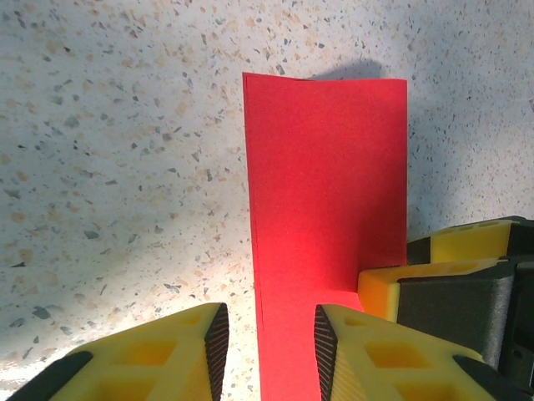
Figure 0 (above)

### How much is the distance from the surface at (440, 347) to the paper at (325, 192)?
3.8 inches

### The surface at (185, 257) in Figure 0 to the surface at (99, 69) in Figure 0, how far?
2.7 inches

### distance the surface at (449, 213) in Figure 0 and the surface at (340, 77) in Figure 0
5.6 inches

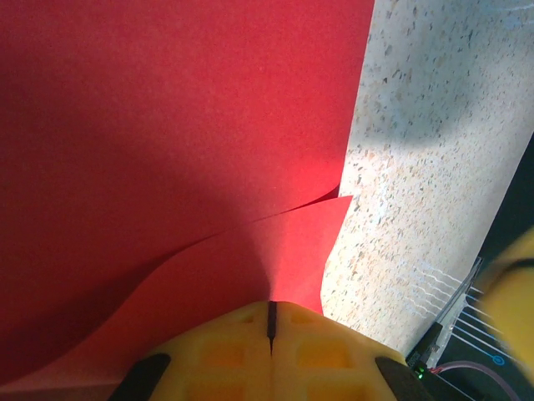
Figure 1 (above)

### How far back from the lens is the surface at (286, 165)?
3.0 inches

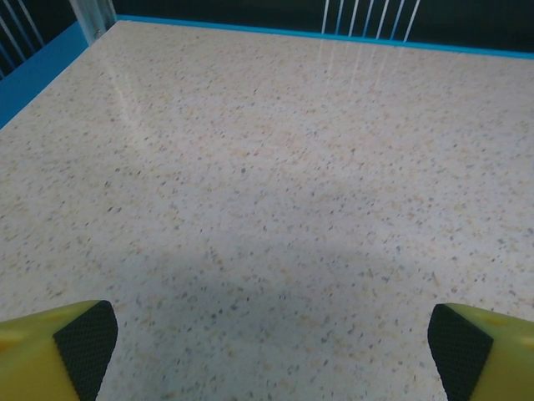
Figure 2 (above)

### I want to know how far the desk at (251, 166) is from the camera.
10.3 inches

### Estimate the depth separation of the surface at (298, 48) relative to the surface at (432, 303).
7.9 inches

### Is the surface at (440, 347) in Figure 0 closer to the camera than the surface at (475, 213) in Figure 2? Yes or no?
yes

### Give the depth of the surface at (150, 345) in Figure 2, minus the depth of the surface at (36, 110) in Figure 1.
5.4 inches

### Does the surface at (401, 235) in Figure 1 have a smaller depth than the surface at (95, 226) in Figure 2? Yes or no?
yes

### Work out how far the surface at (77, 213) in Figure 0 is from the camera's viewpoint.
4.0 inches

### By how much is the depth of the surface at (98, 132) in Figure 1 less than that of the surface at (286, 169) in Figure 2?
8.6 inches

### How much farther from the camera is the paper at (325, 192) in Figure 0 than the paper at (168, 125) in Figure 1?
4.2 inches

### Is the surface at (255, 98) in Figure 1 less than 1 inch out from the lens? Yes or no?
no

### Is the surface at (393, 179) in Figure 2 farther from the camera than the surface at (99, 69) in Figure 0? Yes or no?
yes

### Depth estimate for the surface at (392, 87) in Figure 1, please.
3.9 inches

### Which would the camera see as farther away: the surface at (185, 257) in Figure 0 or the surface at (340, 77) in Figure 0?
the surface at (340, 77) in Figure 0

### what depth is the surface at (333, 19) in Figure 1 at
2.7 inches

